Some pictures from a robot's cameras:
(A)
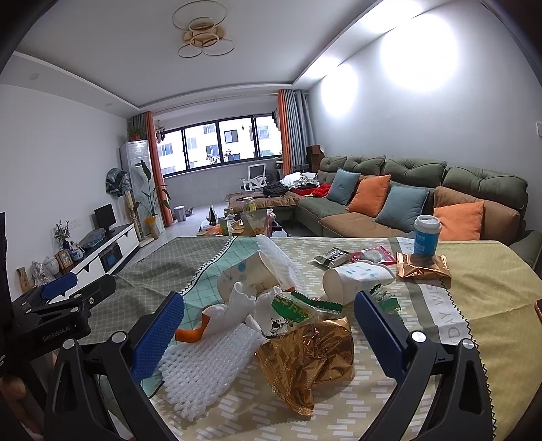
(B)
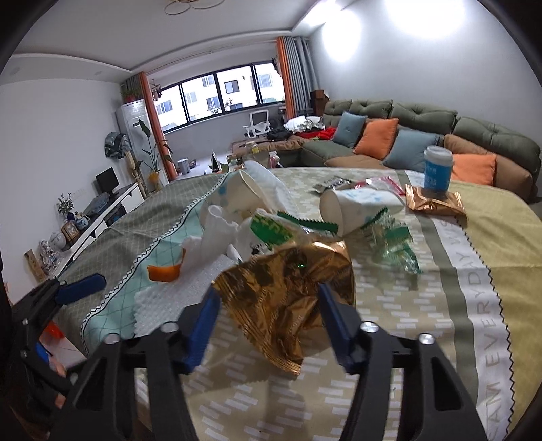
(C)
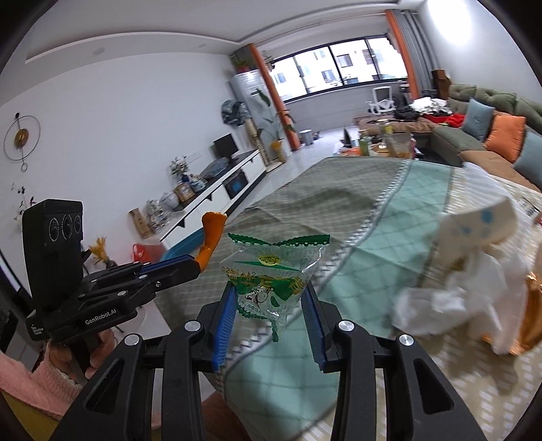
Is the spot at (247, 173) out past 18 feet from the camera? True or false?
false
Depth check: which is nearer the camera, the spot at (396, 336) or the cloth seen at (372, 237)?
spot at (396, 336)
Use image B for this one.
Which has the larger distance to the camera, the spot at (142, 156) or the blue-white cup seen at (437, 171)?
spot at (142, 156)
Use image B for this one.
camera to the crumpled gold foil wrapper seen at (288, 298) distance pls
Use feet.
0.4
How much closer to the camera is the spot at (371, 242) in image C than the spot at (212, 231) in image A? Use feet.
4.0
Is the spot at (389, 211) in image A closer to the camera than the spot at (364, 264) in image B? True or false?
false
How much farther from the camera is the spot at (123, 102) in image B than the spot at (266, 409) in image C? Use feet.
7.7
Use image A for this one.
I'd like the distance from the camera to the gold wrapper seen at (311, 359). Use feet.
0.5
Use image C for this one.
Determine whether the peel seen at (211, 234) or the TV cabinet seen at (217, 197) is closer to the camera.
peel
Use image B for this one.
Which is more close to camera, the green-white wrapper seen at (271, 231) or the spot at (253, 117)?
green-white wrapper seen at (271, 231)
